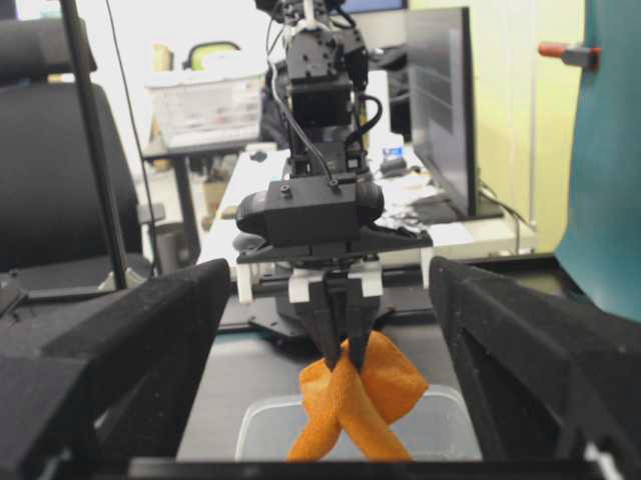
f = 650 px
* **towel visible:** yes
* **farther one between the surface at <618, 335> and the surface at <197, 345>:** surface at <197, 345>
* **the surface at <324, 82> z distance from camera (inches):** 18.8
